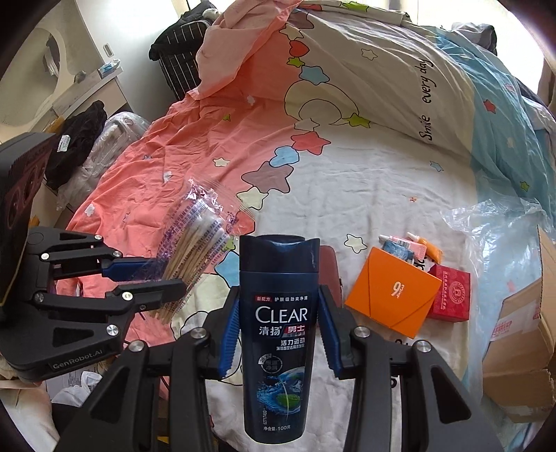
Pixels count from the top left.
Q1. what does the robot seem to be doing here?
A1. picking up and sorting items on a bed

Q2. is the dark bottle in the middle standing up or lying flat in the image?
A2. It appears upright, with its cap at the top.

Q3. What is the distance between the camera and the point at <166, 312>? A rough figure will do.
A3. Around 6 in.

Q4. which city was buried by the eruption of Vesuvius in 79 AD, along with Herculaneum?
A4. Pompeii was buried along with Herculaneum.

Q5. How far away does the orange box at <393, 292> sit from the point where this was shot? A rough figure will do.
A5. Around 8 in.

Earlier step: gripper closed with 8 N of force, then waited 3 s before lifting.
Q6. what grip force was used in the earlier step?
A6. 8 N

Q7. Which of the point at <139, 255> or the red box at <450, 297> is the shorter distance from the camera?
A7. The red box at <450, 297>.

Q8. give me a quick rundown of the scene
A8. A bed with a patterned sheet has a few boxes and small items on it, with clear plastic at the right. A dark bottle is in front of the near gripper, and another black gripper on the left is by a clear bag of thin sticks.

